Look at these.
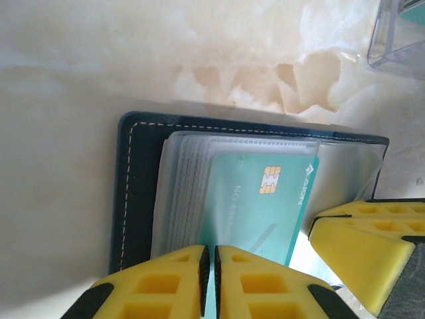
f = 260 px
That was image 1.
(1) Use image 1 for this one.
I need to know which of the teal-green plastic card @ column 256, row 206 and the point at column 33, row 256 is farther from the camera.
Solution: the teal-green plastic card @ column 256, row 206
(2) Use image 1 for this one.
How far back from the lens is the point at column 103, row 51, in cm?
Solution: 7.2 cm
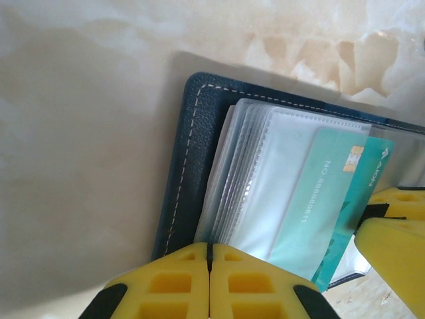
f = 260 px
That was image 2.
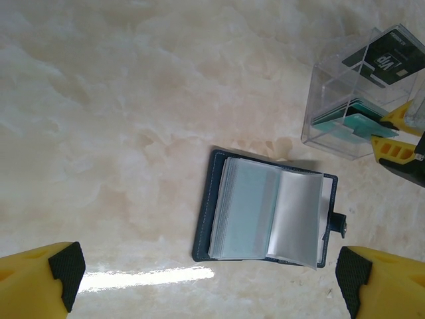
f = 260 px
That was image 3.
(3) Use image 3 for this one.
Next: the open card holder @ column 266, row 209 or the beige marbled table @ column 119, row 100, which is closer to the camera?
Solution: the beige marbled table
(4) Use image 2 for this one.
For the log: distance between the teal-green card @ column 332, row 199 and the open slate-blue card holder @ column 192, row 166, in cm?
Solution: 6.4 cm
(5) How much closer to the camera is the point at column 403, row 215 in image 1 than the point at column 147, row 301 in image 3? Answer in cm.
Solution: 9.7 cm
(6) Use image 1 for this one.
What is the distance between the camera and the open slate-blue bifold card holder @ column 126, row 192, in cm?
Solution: 8.0 cm
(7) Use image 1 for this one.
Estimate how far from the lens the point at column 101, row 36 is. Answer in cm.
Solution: 7.0 cm
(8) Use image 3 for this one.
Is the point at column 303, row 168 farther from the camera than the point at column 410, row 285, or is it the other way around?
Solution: the point at column 303, row 168
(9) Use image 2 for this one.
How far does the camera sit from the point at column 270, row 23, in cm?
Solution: 8.4 cm
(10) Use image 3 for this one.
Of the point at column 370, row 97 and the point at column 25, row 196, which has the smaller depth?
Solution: the point at column 25, row 196
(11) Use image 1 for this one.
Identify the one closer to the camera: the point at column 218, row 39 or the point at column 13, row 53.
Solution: the point at column 13, row 53
